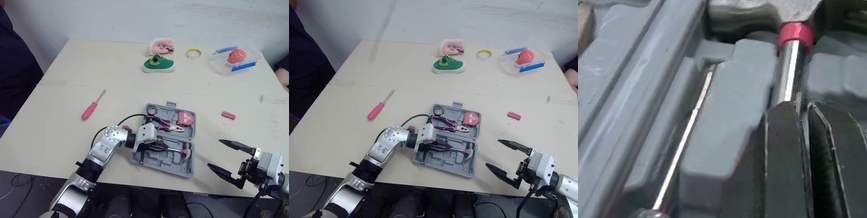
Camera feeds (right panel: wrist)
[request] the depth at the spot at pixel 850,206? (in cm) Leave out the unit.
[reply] 5.7
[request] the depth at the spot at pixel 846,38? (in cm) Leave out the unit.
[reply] 15.4
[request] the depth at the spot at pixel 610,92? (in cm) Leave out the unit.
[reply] 12.4
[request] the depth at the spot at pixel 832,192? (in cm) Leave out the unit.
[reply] 6.2
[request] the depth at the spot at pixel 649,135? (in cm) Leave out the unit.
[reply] 11.6
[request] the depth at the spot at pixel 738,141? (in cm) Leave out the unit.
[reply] 11.1
